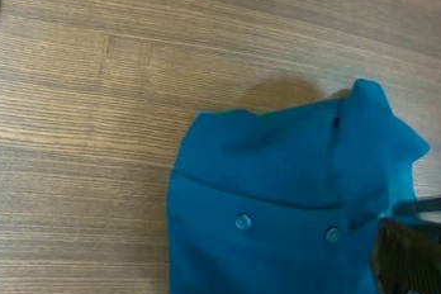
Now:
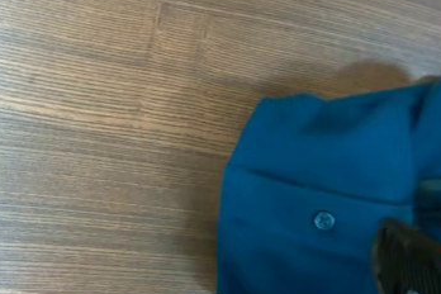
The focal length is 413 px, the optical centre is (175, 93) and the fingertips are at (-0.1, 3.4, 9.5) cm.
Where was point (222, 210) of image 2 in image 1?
[169, 217]
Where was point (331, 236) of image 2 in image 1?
[261, 238]
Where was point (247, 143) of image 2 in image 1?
[186, 155]
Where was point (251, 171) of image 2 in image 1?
[194, 178]
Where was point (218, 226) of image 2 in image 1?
[168, 232]
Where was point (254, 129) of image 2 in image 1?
[191, 142]
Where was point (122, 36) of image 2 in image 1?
[75, 65]
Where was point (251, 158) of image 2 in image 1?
[190, 168]
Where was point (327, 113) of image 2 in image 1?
[259, 125]
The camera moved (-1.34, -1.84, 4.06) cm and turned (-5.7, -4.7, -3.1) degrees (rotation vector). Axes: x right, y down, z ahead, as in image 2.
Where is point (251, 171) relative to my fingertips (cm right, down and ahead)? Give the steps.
Match in image 1: (194, 178)
Lens distortion: small
With the camera's turn undone = (194, 178) rotated by (5.7, 4.7, 3.1) degrees = (224, 138)
Shift in y = 138 − 171 = -33 px
Pixels from centre = 138 − 93 = 45 px
Depth = (focal length × move down − pixels from centre × move ahead) / shift = (413 × (-1.84) − 45 × 4.06) / (-33) = (-759.92 − 182.7) / (-33) = -942.62 / (-33) = 28.6 cm
Right of the camera = (x − centre x) × depth / focal length = (251 − 175) × 28.6 / 413 = 5.3 cm
Down from the camera = (y − centre y) × depth / focal length = (171 − 93) × 28.6 / 413 = 5.4 cm
Offset = (right, down, depth) − fingertips = (5.3, 5.4, 28.6) − (-0.1, 3.4, 9.5) = (5.4, 2.0, 19.1) cm
Would the fingertips close on that exact spot? no
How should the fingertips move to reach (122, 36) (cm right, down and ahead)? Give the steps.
Match in image 1: (75, 65)
Lens distortion: small
With the camera's turn undone = (75, 65) rotated by (5.7, 4.7, 3.1) degrees = (112, 20)
Shift in y = 20 − 36 = -16 px
Pixels from centre = 20 − 93 = -73 px
Depth = (focal length × move down − pixels from centre × move ahead) / shift = (413 × (-1.84) − (-73) × 4.06) / (-16) = (-759.92 − (-296.38)) / (-16) = -463.54 / (-16) = 29.0 cm
Right of the camera = (x − centre x) × depth / focal length = (122 − 175) × 29.0 / 413 = -3.7 cm
Down from the camera = (y − centre y) × depth / focal length = (36 − 93) × 29.0 / 413 = -4.0 cm
Offset = (right, down, depth) − fingertips = (-3.7, -4.0, 29.0) − (-0.1, 3.4, 9.5) = (-3.6, -7.4, 19.5) cm
Would the fingertips close on that exact spot? no
